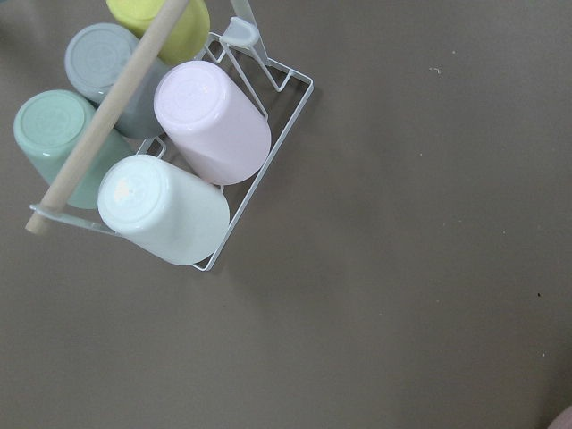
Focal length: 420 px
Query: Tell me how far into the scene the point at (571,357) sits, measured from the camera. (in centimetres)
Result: 37.3 cm
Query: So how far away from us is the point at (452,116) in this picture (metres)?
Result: 0.418 m
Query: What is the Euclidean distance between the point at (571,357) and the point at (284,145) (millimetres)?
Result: 334 mm
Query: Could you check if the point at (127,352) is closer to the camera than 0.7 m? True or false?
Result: true
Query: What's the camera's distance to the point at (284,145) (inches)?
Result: 17.1 in
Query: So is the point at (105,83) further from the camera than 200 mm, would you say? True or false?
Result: true
